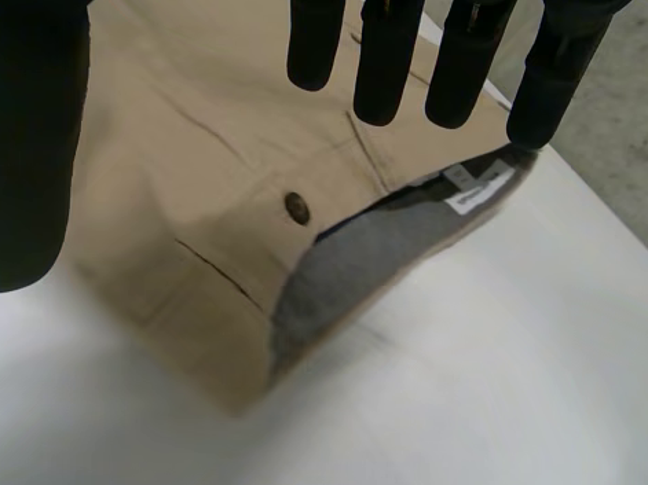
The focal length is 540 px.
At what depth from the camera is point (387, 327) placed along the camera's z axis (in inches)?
11.06

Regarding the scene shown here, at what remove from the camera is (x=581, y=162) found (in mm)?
670

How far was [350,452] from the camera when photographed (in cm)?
22.2

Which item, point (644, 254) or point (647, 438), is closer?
point (647, 438)

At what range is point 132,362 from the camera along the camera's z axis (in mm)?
197

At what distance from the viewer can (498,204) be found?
45.3cm

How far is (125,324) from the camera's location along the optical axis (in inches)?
8.06

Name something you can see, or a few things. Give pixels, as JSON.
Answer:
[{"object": "dark button", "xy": [297, 206]}, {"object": "small white tag", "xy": [479, 187]}]

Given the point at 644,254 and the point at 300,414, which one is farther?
the point at 644,254

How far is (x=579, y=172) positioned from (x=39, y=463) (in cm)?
66.7

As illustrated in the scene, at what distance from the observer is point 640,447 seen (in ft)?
1.121

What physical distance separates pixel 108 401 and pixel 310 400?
82 millimetres

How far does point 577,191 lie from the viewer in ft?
2.044

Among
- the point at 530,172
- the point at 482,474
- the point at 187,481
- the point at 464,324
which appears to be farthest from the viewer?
the point at 530,172

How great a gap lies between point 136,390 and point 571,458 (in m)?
0.237

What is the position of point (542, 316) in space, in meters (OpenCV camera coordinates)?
(0.150, 0.051, 0.376)

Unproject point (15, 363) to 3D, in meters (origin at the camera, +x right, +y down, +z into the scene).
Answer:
(-0.104, 0.041, 0.177)

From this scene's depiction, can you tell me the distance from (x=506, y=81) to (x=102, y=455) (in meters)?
0.678
